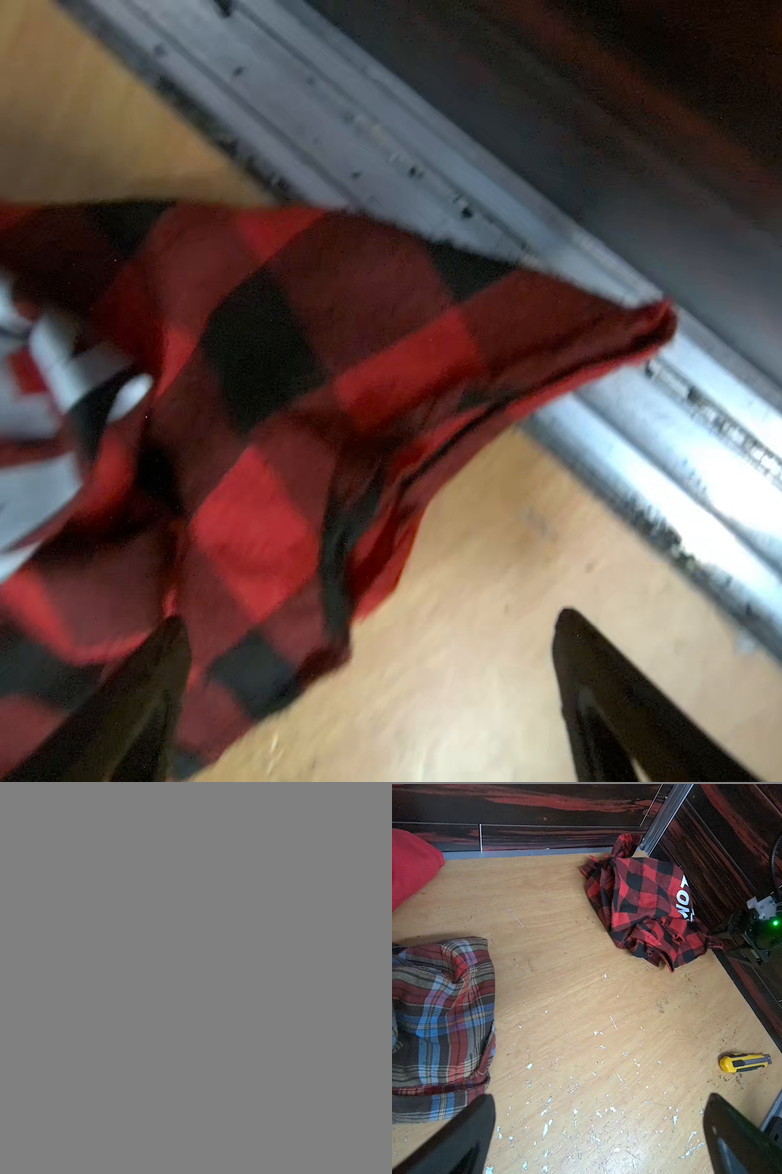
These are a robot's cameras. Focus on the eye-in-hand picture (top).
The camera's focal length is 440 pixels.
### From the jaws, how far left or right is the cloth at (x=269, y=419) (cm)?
2.4 centimeters to the left

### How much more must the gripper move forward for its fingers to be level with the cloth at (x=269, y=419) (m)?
approx. 0.045 meters

